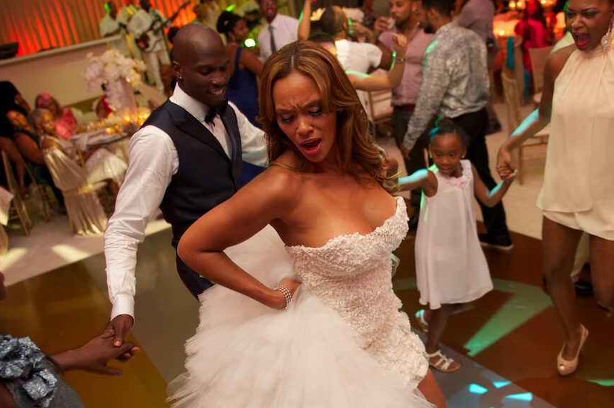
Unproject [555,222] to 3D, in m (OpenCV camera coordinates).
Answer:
(1.17, 0.09, 2.65)

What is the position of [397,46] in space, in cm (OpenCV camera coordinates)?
(54, -95, 343)

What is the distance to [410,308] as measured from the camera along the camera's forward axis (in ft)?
11.8

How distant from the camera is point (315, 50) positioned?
1.68 m

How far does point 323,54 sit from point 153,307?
3162 millimetres

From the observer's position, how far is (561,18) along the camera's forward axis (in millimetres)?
6401

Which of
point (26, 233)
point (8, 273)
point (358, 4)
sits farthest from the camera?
point (358, 4)

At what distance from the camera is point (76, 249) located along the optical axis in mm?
5949

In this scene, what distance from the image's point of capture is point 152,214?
2.21 meters

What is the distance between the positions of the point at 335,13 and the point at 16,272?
155 inches

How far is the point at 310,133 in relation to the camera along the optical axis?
167 centimetres

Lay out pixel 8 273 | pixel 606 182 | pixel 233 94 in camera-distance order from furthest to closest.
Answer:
pixel 8 273
pixel 233 94
pixel 606 182

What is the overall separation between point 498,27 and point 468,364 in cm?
684

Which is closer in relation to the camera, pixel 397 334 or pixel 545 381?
pixel 397 334

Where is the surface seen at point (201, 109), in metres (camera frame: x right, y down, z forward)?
(-0.44, -0.40, 2.40)

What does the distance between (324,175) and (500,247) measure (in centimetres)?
279

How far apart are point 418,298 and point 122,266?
89.7 inches

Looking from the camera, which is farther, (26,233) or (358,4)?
(358,4)

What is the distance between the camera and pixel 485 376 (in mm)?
2888

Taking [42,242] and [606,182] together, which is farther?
[42,242]

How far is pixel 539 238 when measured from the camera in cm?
427

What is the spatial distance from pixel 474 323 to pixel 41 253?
15.1 ft

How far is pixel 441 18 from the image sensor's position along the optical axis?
4.04 m
